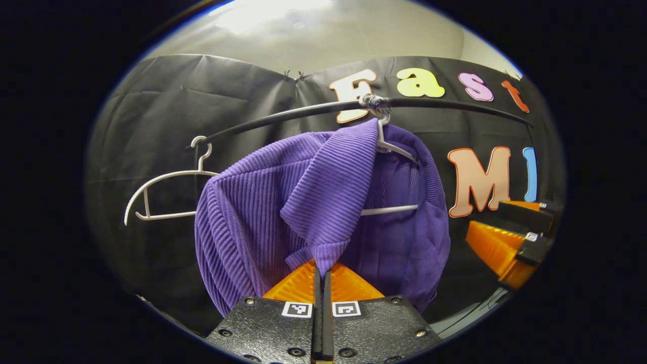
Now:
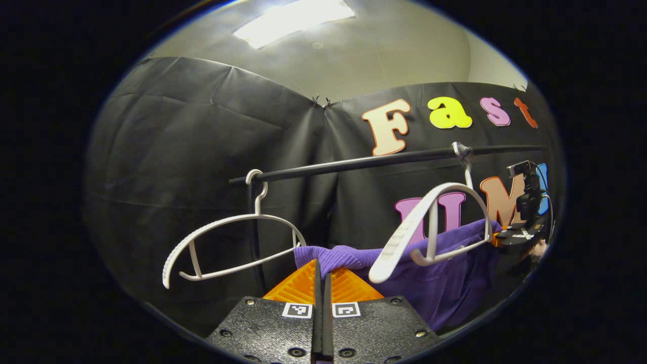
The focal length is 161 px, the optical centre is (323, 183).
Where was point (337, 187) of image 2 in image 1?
hidden
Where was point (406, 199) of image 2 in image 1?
hidden
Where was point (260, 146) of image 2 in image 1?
[223, 119]
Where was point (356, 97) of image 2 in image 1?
[327, 69]
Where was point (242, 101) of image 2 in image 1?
[209, 83]
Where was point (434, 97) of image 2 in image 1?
[405, 68]
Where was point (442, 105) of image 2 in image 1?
[412, 75]
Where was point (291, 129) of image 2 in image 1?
[256, 101]
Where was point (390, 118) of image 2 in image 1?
[355, 86]
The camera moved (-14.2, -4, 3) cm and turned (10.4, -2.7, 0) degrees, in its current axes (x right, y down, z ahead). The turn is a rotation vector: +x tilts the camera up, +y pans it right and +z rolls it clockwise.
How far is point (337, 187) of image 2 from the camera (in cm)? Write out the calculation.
In image 1: hidden, so can't triangulate
Depth by eye ≈ 80.4 cm
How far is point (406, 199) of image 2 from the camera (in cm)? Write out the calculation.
In image 1: hidden, so can't triangulate
Depth by eye ≈ 62.8 cm
